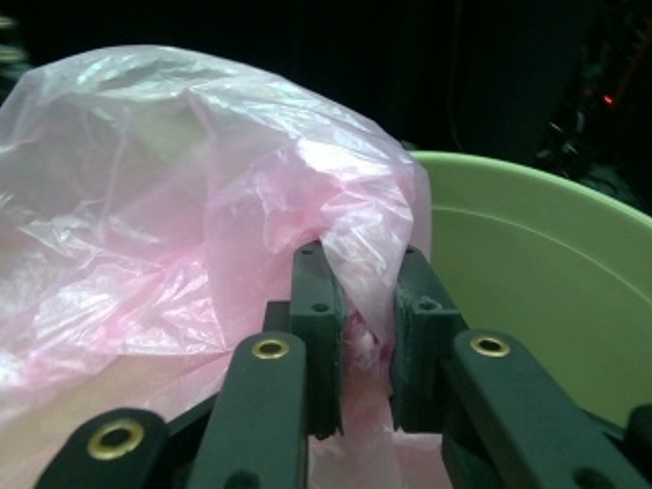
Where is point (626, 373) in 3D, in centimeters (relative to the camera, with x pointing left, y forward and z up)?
(-14.3, 21.2, -6.2)

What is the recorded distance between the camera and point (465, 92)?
1464 millimetres

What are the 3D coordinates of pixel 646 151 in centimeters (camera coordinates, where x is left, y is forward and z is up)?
(-113.5, 157.5, 32.9)

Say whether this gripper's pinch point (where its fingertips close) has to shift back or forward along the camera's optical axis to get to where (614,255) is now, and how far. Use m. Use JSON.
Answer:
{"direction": "forward", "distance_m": 0.103}

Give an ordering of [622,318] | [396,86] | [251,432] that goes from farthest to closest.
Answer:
[396,86] > [622,318] > [251,432]

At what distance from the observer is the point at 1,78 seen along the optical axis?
16.3 centimetres

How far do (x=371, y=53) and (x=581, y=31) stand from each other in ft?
1.983

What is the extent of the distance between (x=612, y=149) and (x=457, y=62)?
0.859m

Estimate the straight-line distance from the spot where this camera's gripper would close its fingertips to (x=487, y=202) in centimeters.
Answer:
15.5

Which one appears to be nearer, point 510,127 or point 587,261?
point 587,261

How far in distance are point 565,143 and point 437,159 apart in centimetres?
171.7

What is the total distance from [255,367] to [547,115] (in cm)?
162.0

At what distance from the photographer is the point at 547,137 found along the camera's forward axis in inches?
62.45

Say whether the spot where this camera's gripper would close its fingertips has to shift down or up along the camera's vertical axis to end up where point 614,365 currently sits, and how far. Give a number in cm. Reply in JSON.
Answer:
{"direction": "down", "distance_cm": 5.3}

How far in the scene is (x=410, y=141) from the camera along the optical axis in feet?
5.365

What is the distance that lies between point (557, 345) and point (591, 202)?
0.262 feet

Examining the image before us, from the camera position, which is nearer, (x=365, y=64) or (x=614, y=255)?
(x=614, y=255)

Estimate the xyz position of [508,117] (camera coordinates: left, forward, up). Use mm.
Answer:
(-607, 1482, 425)

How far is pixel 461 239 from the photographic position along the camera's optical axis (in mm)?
257

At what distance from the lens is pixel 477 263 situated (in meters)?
0.260

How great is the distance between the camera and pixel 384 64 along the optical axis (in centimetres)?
143.4

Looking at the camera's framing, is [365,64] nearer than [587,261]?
No

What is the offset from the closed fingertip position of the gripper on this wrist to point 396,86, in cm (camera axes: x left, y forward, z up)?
(-22.1, 133.0, 52.1)

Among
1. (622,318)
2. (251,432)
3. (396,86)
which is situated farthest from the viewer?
(396,86)

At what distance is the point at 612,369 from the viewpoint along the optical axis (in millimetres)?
218

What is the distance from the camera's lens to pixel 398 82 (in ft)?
4.701

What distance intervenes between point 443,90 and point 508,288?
4.434ft
